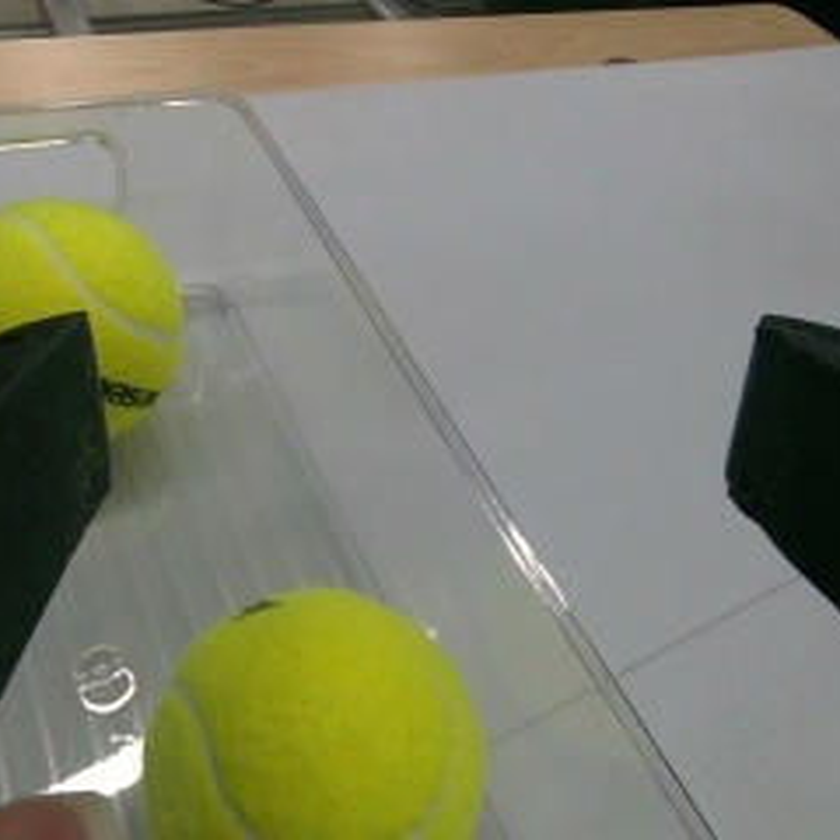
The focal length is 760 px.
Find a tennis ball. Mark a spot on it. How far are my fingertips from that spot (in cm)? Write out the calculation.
Where the fingertips would meet: pixel (403, 387), depth ≈ 10.8 cm
Tennis ball: pixel (313, 740), depth ≈ 12.9 cm
Ahead = object depth − fingertip depth = 12.9 − 10.8 = 2.1 cm
Right of the fingertips ≈ -1.4 cm
Down from the fingertips ≈ 5.9 cm
Total distance = √(ahead² + right² + down²) = √(2.1² + (-1.4)² + 5.9²) = 6.4 cm
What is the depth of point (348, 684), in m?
0.135
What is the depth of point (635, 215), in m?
0.366
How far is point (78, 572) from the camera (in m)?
0.204
